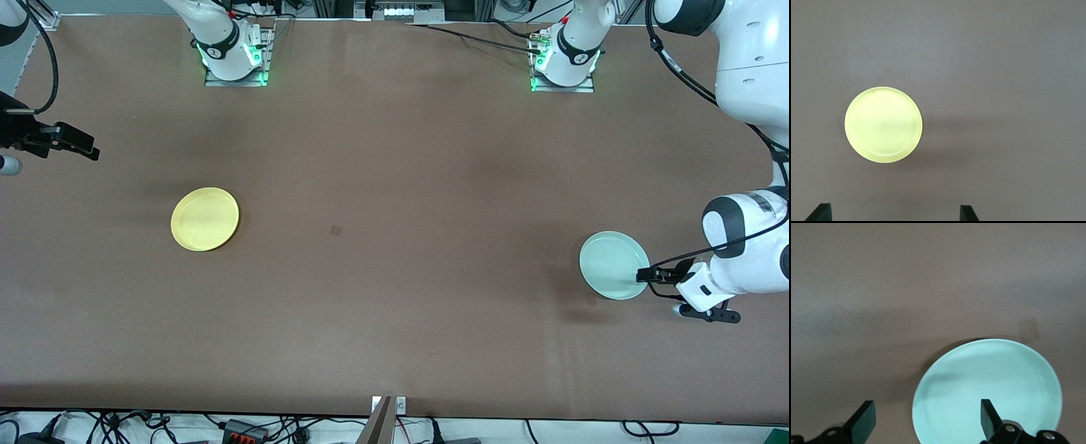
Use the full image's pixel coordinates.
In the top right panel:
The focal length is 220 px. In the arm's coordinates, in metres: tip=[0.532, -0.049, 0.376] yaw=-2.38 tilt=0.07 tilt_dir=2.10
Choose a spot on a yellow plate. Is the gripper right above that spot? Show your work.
Yellow plate: pixel (883, 125)
Spot straight below the gripper: (908, 125)
Error right in the image ≈ -0.061 m
Error up in the image ≈ 0.001 m
Image right, in the arm's axes = (cos(yaw), sin(yaw)) = (cos(-2.38), sin(-2.38)) = (-0.724, -0.690)
Image up, in the arm's axes = (-sin(yaw), cos(yaw)) = (0.690, -0.724)
Move = error right × image right + error up × image up = -0.061 × (-0.724, -0.690) + 0.001 × (0.690, -0.724) = (0.045, 0.041) m
New position = tip + move = (0.532, -0.049) + (0.045, 0.041) = (0.577, -0.008) m
Length of the move = √(0.045² + 0.041²) = 0.061 m
Lined up (within 0.02 m)? 0.061 ≥ 0.02, so no
